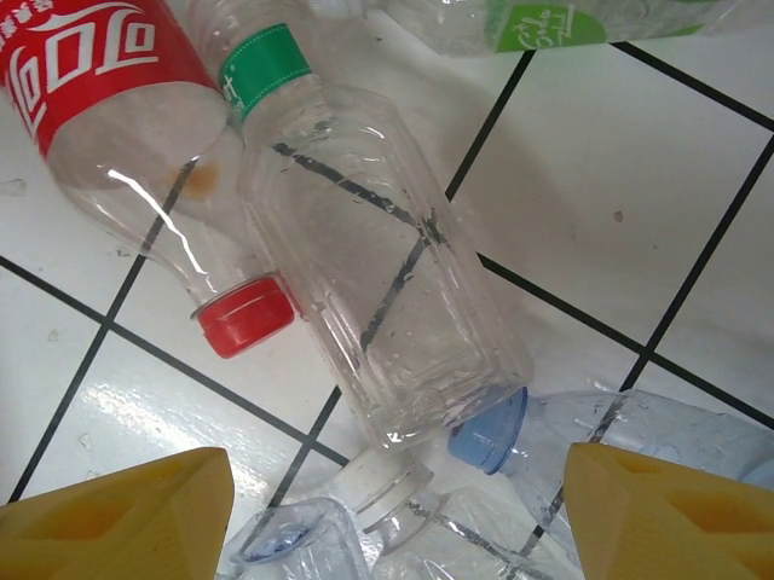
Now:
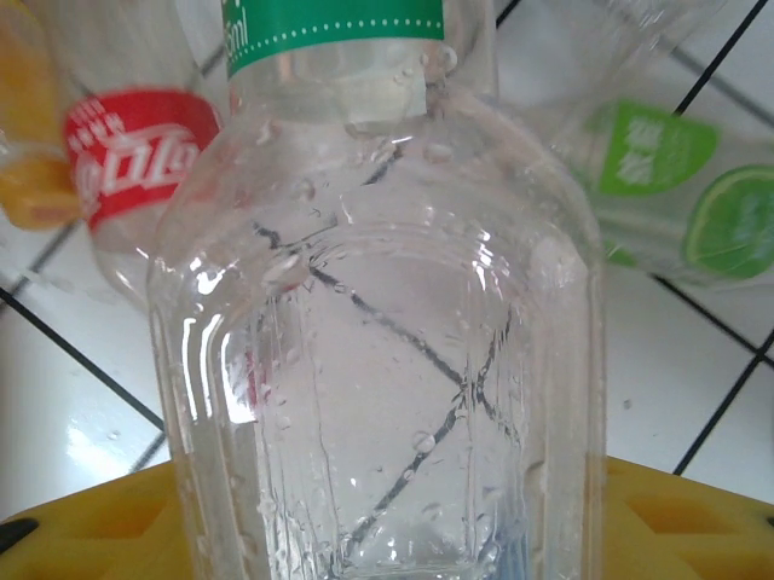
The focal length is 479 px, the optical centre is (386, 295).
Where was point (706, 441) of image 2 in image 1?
[720, 245]
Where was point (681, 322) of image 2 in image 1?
[677, 106]
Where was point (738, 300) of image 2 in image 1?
[749, 66]
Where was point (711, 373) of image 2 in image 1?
[720, 164]
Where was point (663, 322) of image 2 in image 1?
[654, 110]
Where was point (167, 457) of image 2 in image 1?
[111, 351]
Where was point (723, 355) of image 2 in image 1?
[734, 139]
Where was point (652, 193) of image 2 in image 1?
out of view
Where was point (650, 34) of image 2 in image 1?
out of view
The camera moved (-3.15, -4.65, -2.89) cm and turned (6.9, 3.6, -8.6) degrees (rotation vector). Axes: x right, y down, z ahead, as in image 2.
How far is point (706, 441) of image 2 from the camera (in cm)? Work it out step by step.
In image 1: (720, 245)
Lens distortion: small
With the camera's turn undone = (720, 245) rotated by (-6.9, -3.6, 8.6) degrees = (677, 350)
Parallax in y = 350 - 441 = -91 px
Pixels from centre = 350 - 295 = 55 px
Depth = (focal length * move down - pixels from centre * move ahead) / parallax = (479 * (-4.65) - 55 * (-2.89)) / (-91) = (-2227.35 - (-158.95)) / (-91) = -2068.4 / (-91) = 22.7 cm
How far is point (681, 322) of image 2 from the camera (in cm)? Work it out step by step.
In image 1: (677, 106)
Lens distortion: small
With the camera's turn undone = (677, 106) rotated by (-6.9, -3.6, 8.6) degrees = (648, 215)
Parallax in y = 215 - 322 = -107 px
Pixels from centre = 215 - 295 = -80 px
Depth = (focal length * move down - pixels from centre * move ahead) / parallax = (479 * (-4.65) - (-80) * (-2.89)) / (-107) = (-2227.35 - 231.2) / (-107) = -2458.55 / (-107) = 23.0 cm
